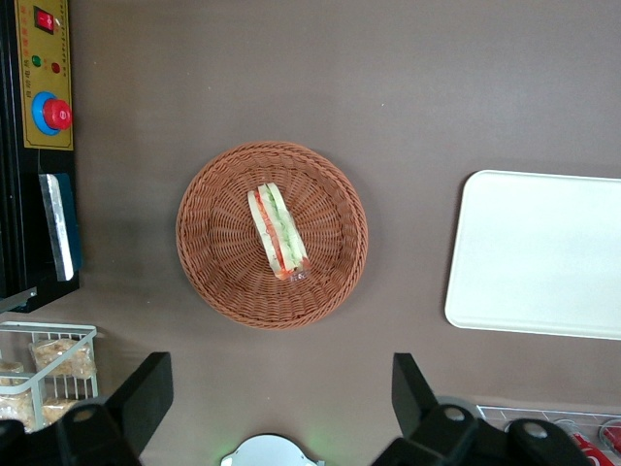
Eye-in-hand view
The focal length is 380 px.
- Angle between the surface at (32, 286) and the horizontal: 87 deg
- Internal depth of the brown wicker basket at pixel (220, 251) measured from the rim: 4.3 cm
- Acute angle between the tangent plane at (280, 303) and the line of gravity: 49 deg
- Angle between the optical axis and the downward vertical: 13 deg
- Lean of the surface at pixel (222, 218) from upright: 89 deg
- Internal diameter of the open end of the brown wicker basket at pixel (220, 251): 27.4 cm
